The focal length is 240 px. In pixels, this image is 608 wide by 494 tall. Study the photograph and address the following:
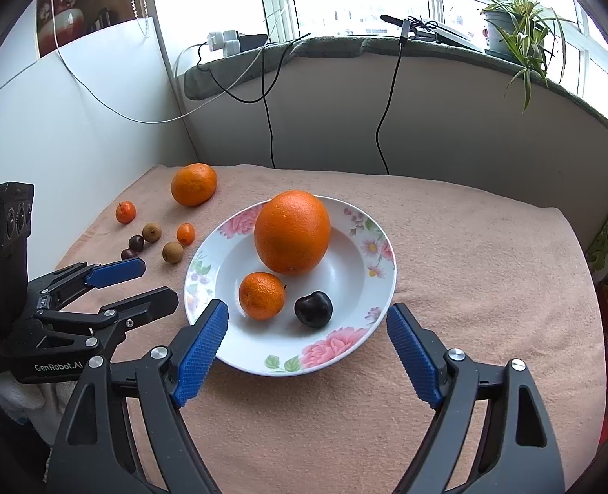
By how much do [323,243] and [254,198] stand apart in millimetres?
160

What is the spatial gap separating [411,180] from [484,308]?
0.195m

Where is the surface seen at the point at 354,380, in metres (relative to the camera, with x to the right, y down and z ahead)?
(0.035, 0.093, 0.149)

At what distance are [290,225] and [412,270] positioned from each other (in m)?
0.118

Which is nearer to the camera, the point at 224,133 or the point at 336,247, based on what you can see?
the point at 336,247

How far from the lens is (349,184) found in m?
0.304

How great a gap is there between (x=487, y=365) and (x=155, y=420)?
0.108 meters

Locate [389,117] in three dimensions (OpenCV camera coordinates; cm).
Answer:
(14.9, -22.4, 35.7)

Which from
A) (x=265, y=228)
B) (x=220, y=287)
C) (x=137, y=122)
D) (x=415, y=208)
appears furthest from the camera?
(x=137, y=122)

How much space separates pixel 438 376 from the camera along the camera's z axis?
0.062 meters

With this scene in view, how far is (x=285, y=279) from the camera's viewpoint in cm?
21.6

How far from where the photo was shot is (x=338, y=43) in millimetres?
293

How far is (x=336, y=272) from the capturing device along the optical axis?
0.211m

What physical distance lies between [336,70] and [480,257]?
36.0 cm

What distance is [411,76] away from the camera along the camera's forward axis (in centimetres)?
29.1

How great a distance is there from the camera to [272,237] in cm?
18.1

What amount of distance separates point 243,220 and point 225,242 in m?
0.031

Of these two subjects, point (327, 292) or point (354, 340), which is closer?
point (354, 340)

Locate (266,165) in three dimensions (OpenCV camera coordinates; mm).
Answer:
(-85, -186, 529)

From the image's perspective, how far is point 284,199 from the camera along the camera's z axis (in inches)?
7.54

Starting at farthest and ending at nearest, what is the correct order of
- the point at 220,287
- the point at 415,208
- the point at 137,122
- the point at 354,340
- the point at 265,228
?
the point at 137,122 → the point at 415,208 → the point at 220,287 → the point at 265,228 → the point at 354,340

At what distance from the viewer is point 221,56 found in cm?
43.0

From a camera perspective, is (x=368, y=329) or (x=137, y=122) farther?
(x=137, y=122)
